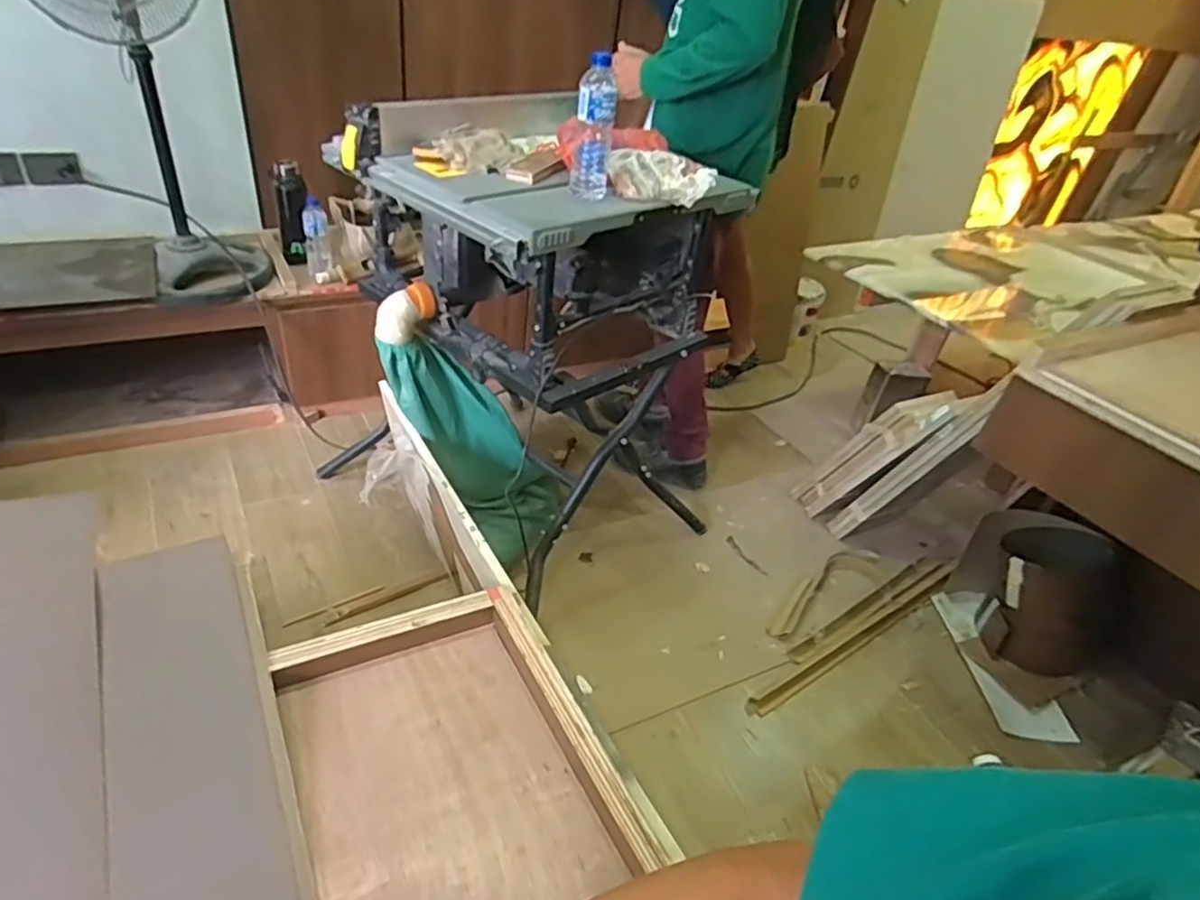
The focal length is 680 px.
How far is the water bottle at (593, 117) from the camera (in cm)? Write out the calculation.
Edges: (604, 51), (588, 199)
Physical size ≈ 24.0 cm
Apparent size = √((604 − 588)² + (199 − 51)²) = 149 px
Depth = focal length × physical size ÷ apparent size = 680 × 24.0 ÷ 149 = 109.5 cm
